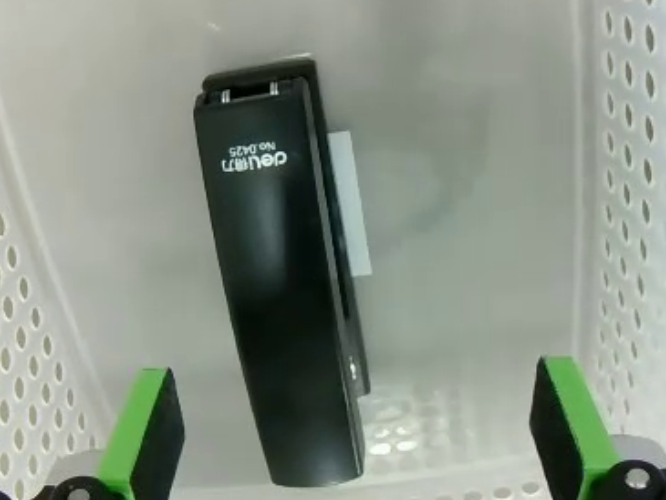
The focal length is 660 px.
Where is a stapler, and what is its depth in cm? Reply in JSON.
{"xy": [280, 274], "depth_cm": 16.5}
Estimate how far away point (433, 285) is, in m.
0.22
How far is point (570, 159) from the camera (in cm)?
20.1
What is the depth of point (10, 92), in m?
0.19
